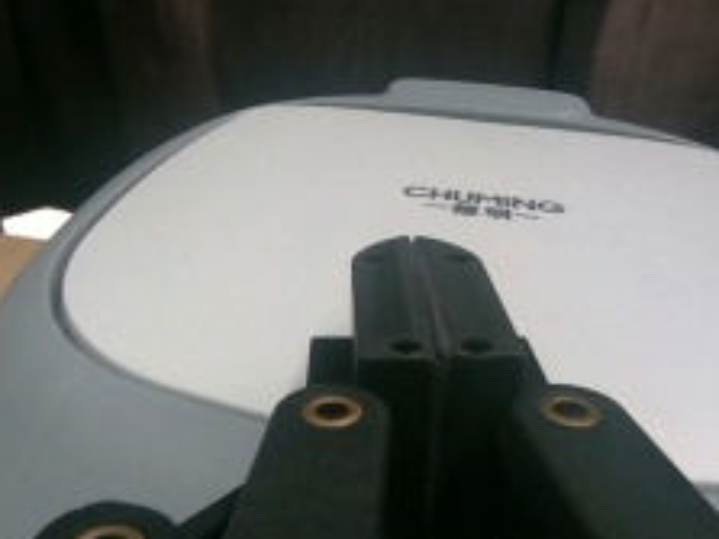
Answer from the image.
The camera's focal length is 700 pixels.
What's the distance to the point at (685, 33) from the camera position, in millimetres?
It's roughly 1154 millimetres from the lens.
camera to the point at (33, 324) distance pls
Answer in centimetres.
Roughly 10.9 centimetres from the viewpoint.
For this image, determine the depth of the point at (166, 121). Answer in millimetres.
It's roughly 1462 millimetres from the lens.
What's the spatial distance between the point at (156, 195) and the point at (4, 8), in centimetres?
Around 151.1 centimetres.
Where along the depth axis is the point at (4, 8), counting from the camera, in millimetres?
I'd estimate 1421 millimetres.
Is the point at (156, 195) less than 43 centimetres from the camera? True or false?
True
